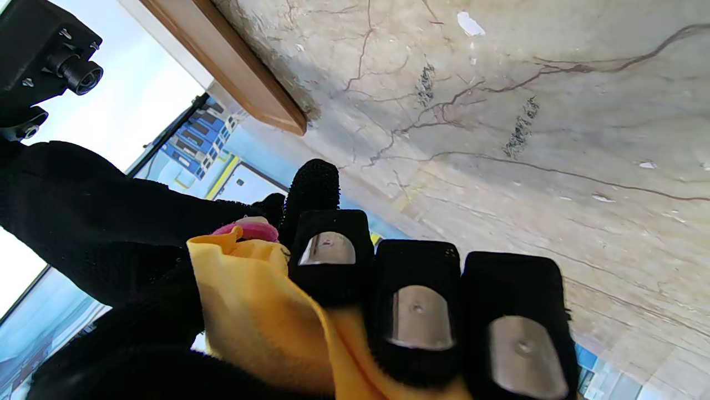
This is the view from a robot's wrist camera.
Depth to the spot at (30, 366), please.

781 mm

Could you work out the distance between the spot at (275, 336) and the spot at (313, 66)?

217 mm

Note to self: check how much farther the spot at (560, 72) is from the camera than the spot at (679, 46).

29 mm

